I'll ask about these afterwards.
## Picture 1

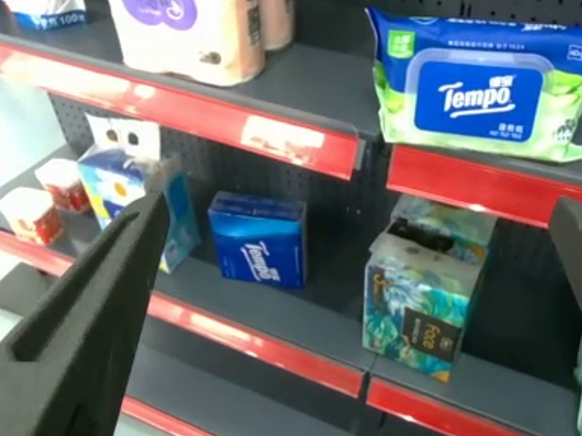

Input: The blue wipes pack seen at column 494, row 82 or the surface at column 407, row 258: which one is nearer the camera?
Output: blue wipes pack seen at column 494, row 82
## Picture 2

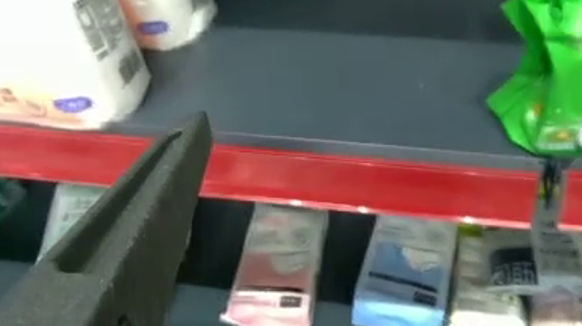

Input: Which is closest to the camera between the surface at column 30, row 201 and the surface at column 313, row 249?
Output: surface at column 313, row 249
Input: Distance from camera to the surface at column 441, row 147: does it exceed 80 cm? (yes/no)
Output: no
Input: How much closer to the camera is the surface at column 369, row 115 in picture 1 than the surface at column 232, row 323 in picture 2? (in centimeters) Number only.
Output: 26.8
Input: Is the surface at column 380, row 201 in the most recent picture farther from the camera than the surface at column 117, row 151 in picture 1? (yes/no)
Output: no
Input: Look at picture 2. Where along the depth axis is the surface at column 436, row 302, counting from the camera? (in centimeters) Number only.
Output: 67.4
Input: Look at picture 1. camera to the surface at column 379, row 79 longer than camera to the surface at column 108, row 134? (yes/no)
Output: no
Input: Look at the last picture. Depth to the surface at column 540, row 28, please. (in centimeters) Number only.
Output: 25.4
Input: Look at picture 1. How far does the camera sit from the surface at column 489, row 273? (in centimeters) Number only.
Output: 82.6
